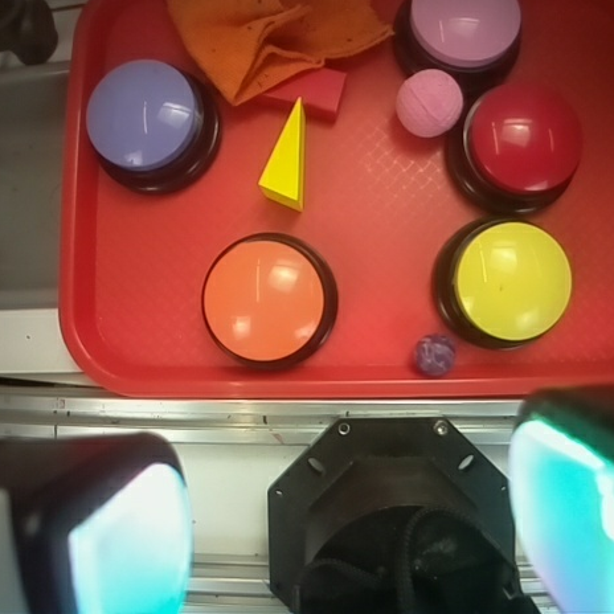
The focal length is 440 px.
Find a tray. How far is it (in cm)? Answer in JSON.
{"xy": [384, 207], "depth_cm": 29.2}
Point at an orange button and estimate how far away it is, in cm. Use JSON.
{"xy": [266, 302], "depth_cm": 25.7}
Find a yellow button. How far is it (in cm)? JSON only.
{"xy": [514, 270], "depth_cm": 26.5}
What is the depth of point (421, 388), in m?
0.28
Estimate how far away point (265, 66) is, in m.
0.27
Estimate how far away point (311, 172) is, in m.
0.29
